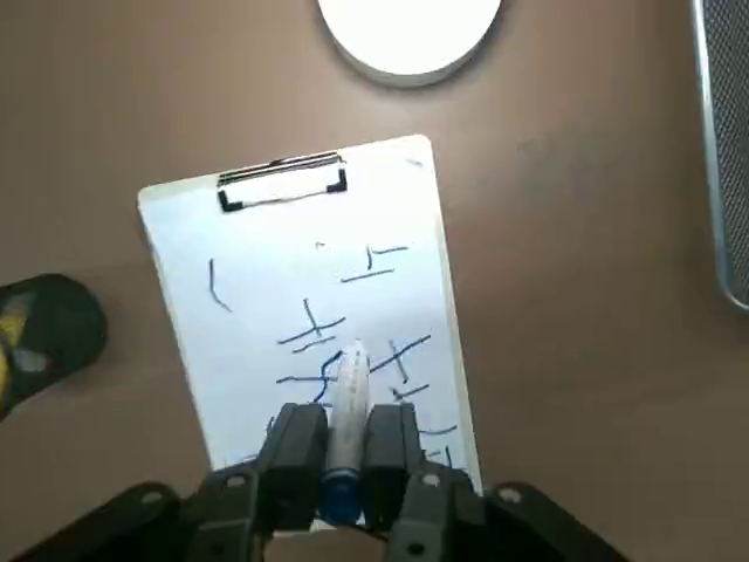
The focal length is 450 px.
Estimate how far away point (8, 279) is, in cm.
35.8
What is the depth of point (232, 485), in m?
0.10
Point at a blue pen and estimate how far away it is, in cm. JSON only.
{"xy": [339, 506], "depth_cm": 11.6}
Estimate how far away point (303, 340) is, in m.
0.36
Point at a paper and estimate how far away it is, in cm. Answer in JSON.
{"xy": [272, 286], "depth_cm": 34.9}
